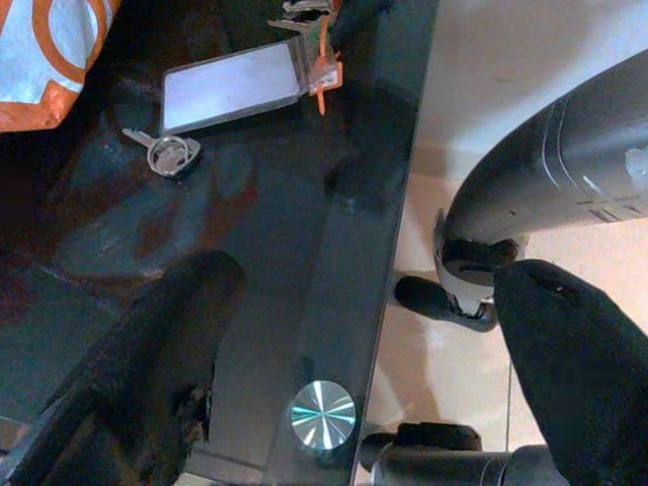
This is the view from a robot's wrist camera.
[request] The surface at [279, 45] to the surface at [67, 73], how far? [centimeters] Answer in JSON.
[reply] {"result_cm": 12.8}
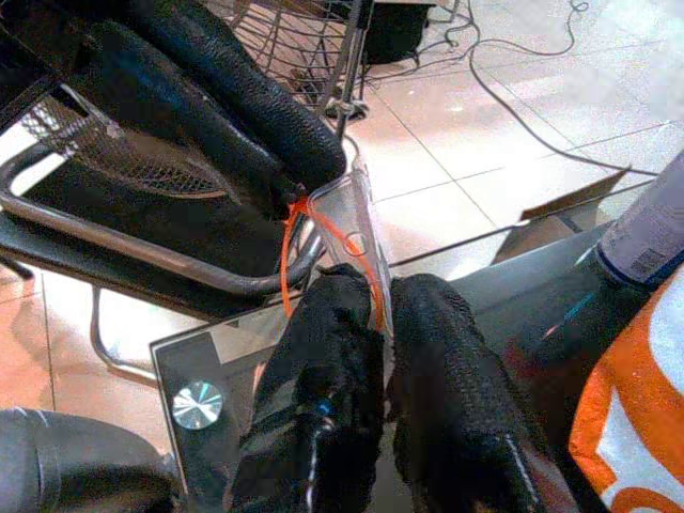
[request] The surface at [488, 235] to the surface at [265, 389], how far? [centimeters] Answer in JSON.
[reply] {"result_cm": 36.0}
